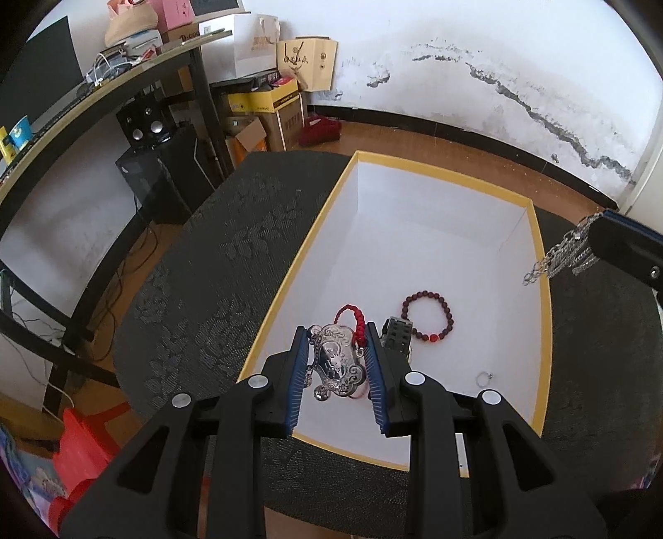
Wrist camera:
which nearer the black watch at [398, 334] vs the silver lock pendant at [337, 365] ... The silver lock pendant.
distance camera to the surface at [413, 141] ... 1.324 m.
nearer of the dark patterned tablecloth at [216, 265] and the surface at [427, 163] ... The dark patterned tablecloth at [216, 265].
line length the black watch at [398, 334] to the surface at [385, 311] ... 0.076 m.
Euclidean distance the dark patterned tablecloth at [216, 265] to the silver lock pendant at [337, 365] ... 0.301 m.
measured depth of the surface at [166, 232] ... 1.012 m.
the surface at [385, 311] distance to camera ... 0.295 m.
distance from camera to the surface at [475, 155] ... 1.256 m.
